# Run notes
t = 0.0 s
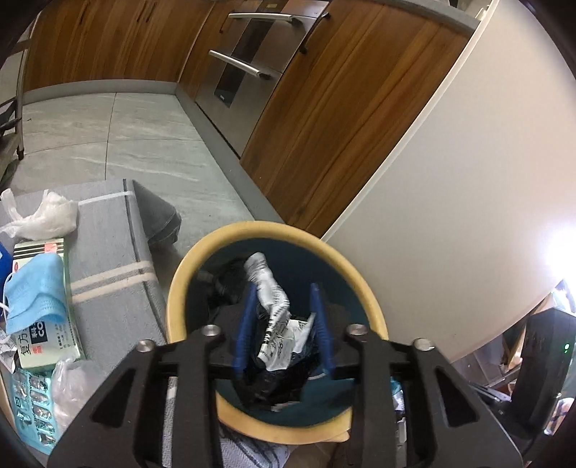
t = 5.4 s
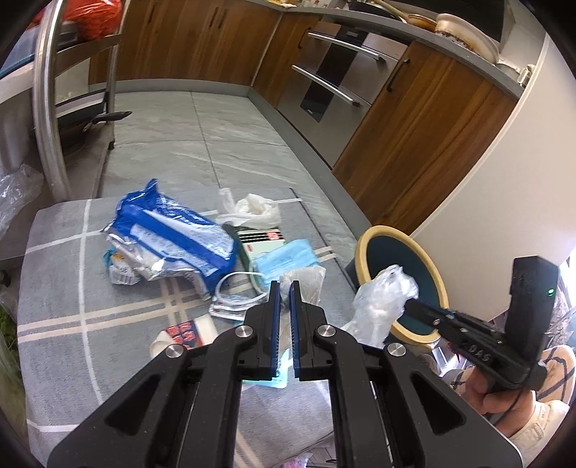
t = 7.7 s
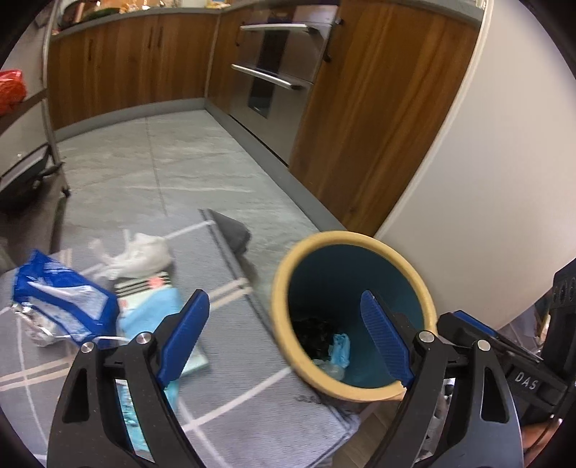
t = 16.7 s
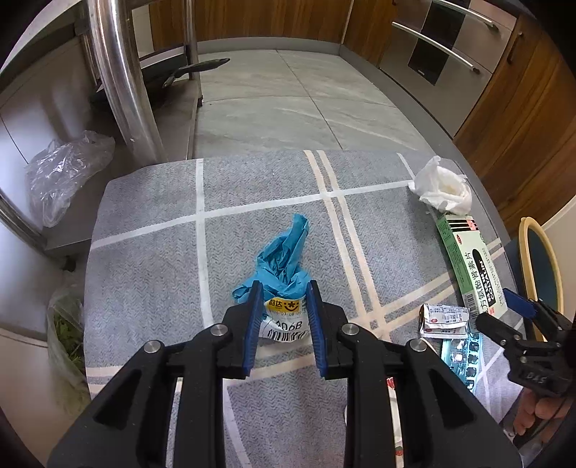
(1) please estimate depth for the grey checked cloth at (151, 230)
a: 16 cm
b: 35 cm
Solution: a
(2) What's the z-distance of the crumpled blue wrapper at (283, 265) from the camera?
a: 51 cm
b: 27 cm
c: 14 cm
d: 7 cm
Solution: c
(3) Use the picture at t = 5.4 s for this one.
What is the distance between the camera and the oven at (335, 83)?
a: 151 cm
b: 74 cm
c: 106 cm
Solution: b
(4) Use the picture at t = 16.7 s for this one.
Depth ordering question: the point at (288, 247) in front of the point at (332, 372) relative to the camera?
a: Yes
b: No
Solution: b
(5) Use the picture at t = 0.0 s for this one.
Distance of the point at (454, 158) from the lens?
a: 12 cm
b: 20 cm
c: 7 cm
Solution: b
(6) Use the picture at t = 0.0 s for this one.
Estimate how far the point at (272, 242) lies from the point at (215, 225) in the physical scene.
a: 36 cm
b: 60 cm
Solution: a
